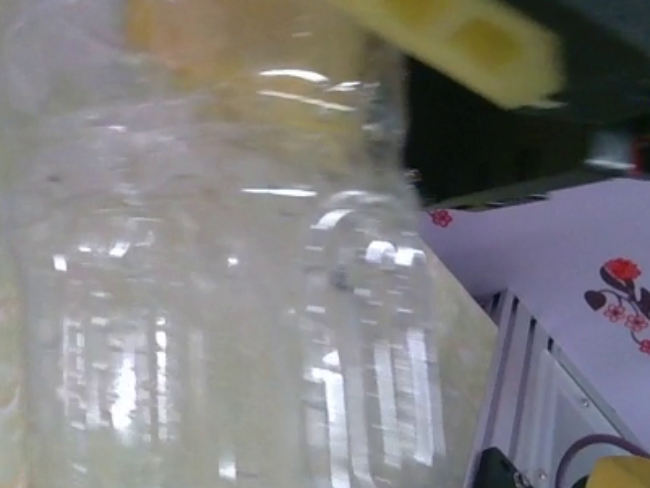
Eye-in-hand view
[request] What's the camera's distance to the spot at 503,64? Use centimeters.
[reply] Roughly 8.5 cm.
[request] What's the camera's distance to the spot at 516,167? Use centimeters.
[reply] Roughly 12.9 cm.
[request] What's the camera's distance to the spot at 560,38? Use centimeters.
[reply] Roughly 7.8 cm.
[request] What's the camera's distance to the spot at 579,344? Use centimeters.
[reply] Roughly 69.8 cm.
